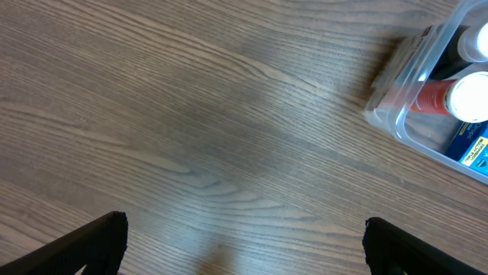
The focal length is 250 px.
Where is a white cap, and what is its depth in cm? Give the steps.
Location: (473, 39)
Edges: (472, 26), (472, 62)
Apparent size = 62 - 26 = 36 px
Physical size ~ 2.8 cm
Distance = focal length * physical size / apparent size = 250 * 2.8 / 36 = 19.4 cm
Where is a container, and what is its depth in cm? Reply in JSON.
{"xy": [424, 130], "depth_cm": 30.8}
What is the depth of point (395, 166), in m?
0.319
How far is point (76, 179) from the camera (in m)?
0.346
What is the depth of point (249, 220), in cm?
34.1
